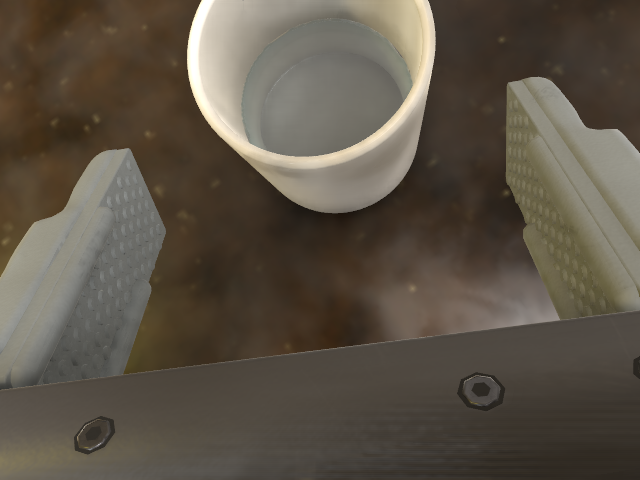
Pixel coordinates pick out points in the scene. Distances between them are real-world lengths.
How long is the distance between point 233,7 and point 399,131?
76 mm

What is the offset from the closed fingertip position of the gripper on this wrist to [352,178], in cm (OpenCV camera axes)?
(1.1, -0.1, 4.8)

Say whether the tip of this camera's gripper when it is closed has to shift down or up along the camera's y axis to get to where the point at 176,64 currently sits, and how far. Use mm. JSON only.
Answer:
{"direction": "up", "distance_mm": 68}

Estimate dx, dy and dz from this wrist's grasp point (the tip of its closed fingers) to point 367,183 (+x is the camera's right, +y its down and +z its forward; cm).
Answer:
(1.8, -0.1, 6.5)

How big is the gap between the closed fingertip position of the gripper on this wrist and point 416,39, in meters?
0.07

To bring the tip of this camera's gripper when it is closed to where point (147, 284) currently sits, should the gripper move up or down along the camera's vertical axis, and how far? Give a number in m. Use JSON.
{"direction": "down", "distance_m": 0.031}

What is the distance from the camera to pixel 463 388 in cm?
6.1

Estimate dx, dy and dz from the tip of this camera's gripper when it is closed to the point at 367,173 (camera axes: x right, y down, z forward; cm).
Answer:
(1.6, -0.3, 5.0)

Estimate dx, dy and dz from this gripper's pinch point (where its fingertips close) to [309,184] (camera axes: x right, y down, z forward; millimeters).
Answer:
(-4, 1, 49)

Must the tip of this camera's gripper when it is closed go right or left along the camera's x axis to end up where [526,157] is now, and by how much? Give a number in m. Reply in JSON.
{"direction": "right", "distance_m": 0.045}

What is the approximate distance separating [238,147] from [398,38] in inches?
3.27

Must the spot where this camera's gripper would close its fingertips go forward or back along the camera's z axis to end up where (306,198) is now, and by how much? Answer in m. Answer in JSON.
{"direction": "forward", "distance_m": 0.082}

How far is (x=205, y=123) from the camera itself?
0.937ft

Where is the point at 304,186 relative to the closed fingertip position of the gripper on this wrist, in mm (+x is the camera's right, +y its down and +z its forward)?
(-6, 1, 54)

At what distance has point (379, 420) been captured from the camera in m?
0.06

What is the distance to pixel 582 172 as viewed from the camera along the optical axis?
0.10 metres

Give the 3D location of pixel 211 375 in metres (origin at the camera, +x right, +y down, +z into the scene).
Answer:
(-0.013, 0.016, 0.069)

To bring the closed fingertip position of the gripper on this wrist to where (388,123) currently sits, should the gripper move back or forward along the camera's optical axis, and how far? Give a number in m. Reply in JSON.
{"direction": "forward", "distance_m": 0.023}

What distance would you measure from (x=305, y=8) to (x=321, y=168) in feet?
0.28

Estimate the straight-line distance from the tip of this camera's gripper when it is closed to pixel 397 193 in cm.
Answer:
12.2
